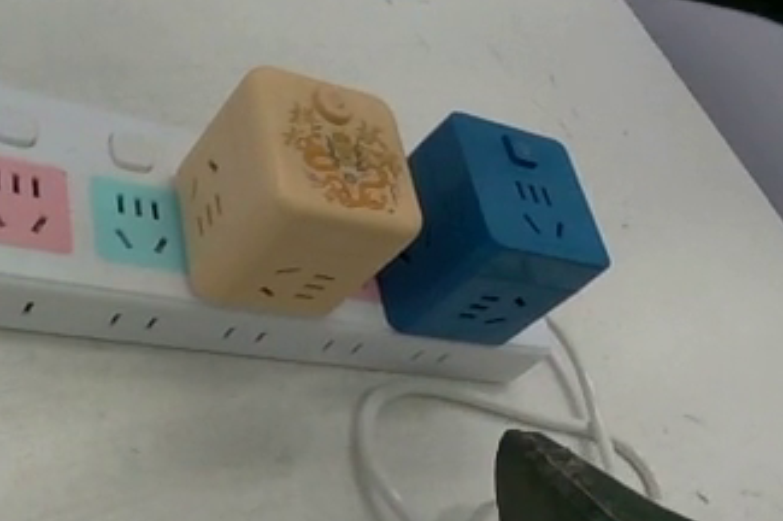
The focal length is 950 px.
Prompt: To make the blue plug near column 490, row 227 bump the tan plug near column 292, row 184 by a sideways shove, should the shove go leftward or rightward, as the camera sees it?
Response: Leftward.

Prompt: If you cropped inward from the right edge of this photo, which would be cut off first, the tan plug near column 292, row 184 or the blue plug near column 490, row 227?
Response: The blue plug.

